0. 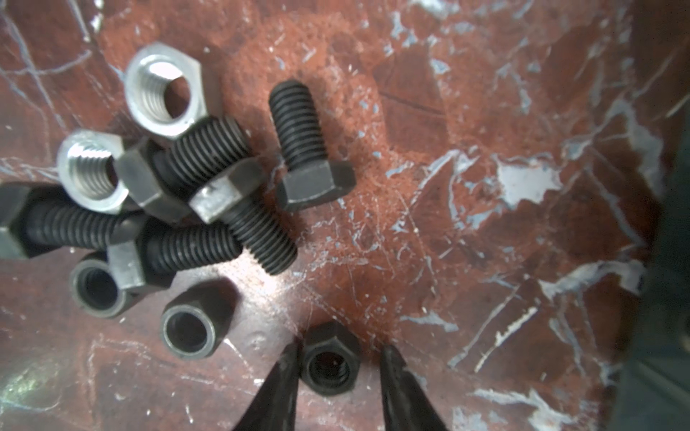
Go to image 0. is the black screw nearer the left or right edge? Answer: left
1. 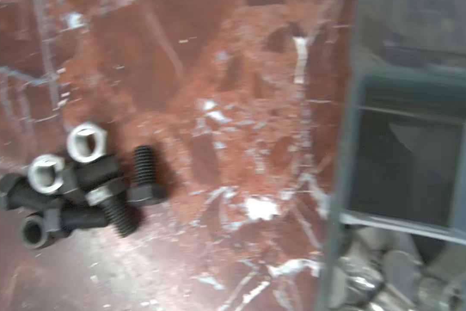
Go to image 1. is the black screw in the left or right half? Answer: left
